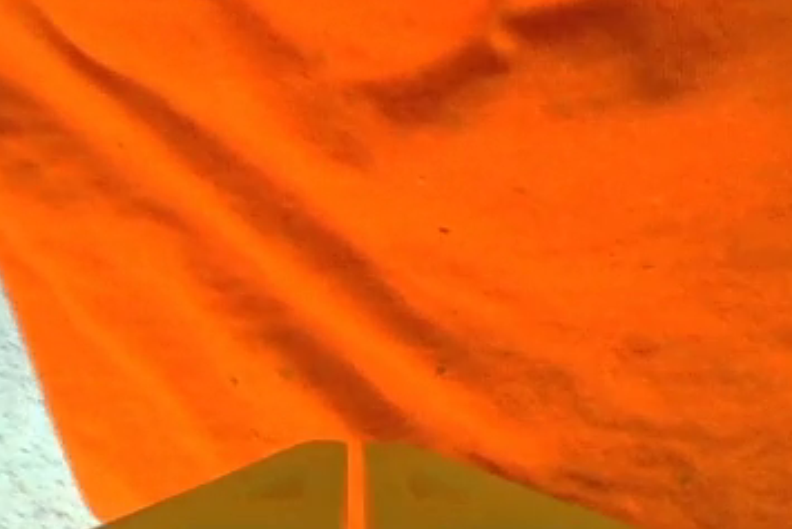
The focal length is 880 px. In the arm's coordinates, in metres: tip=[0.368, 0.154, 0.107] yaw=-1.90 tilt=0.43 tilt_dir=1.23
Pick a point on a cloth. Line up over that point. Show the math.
Cloth: at (420, 16)
Spot straight below the gripper: (533, 176)
Offset right in the picture ≈ -0.021 m
Offset up in the picture ≈ 0.028 m
Picture right, in the arm's axes = (cos(yaw), sin(yaw)) = (cos(-1.90), sin(-1.90)) = (-0.323, -0.946)
Picture up, in the arm's axes = (-sin(yaw), cos(yaw)) = (0.946, -0.323)
Move = offset right · picture right + offset up · picture up = -0.021 · (-0.323, -0.946) + 0.028 · (0.946, -0.323) = (0.033, 0.011) m
New position = tip + move = (0.368, 0.154) + (0.033, 0.011) = (0.401, 0.165) m
Distance to move = √(0.033² + 0.011²) = 0.035 m
Lined up to begin with (within 0.02 m)? 0.035 ≥ 0.02, so no
